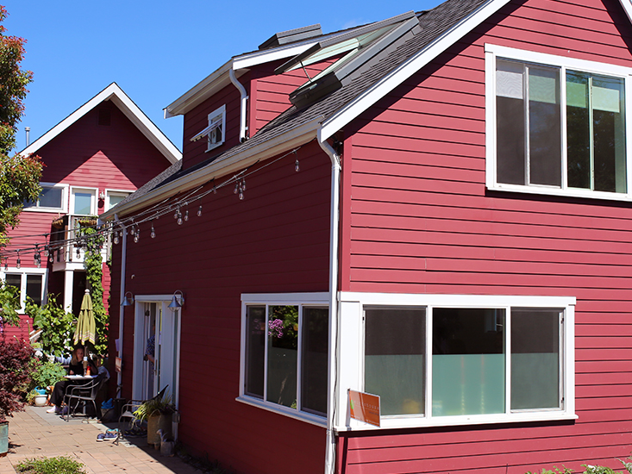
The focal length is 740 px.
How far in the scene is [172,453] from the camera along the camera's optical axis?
1126cm

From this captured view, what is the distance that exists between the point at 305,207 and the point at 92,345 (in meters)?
12.5

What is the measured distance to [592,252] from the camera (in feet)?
28.2

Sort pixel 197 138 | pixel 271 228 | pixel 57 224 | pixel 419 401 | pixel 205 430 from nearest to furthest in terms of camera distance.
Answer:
pixel 419 401 < pixel 271 228 < pixel 205 430 < pixel 197 138 < pixel 57 224

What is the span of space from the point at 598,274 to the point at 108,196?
1823cm

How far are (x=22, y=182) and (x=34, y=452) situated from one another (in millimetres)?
10251

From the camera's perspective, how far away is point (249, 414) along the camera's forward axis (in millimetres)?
9430

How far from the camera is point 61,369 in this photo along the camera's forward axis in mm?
17841

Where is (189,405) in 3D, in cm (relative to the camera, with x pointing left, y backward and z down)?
(199, -1159, 264)

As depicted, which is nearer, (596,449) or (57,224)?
(596,449)

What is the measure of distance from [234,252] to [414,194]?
3.21 metres

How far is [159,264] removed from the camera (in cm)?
1336

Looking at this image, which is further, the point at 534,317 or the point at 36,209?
the point at 36,209

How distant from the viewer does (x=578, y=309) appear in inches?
333

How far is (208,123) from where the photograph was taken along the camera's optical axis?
42.7ft

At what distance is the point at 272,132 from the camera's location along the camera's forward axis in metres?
9.82

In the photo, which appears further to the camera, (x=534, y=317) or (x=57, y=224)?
(x=57, y=224)

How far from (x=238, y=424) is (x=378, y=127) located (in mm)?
4468

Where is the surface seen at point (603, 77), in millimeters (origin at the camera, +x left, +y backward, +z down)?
(-3497, -8910, -1948)

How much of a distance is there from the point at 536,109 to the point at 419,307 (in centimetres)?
280

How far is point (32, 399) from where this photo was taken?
16784 mm

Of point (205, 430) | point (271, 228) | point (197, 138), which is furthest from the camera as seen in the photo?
point (197, 138)

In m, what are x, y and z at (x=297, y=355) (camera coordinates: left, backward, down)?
(0.21, -8.47, 1.36)
